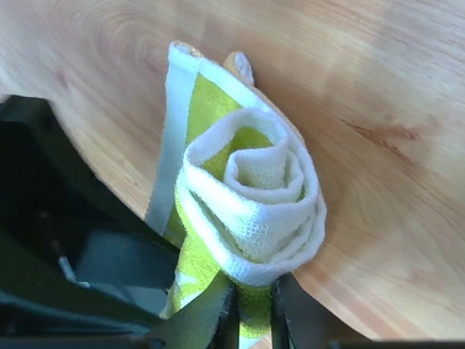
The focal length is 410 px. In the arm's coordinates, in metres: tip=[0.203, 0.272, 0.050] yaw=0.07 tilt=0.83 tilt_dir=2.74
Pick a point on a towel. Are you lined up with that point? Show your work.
Towel: at (236, 199)
Spot straight below the gripper: (321, 228)
Error right in the picture ≈ 0.009 m, ignoring height (the point only appears left of the landing spot because of the viewpoint)
Error up in the picture ≈ 0.038 m
Picture right, in the arm's axes = (cos(yaw), sin(yaw)) = (cos(0.07), sin(0.07)) = (0.998, 0.070)
Picture up, in the arm's axes = (-sin(yaw), cos(yaw)) = (-0.070, 0.998)
Move = error right × picture right + error up × picture up = 0.009 × (0.998, 0.070) + 0.038 × (-0.070, 0.998) = (0.006, 0.039) m
Goal = tip + move = (0.203, 0.272) + (0.006, 0.039) = (0.209, 0.311) m
Length of the move = √(0.006² + 0.039²) = 0.039 m
Lined up (within 0.02 m)? 0.039 ≥ 0.02, so no
